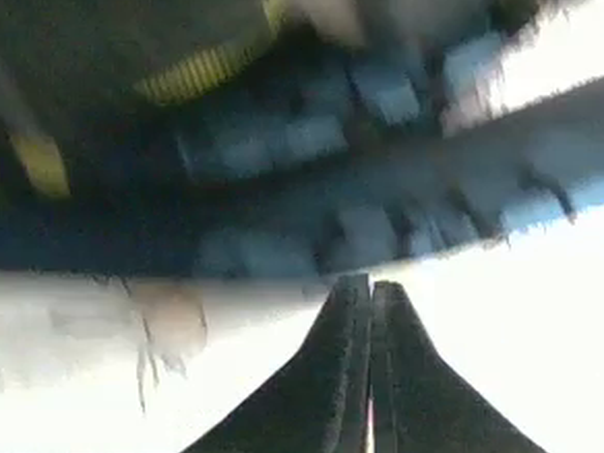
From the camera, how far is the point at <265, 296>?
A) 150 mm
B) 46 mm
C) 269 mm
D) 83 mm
A
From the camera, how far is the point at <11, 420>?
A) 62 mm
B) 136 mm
B
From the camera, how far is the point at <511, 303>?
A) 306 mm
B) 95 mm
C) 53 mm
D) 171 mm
D
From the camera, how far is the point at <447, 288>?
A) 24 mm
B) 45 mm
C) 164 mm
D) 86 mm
C
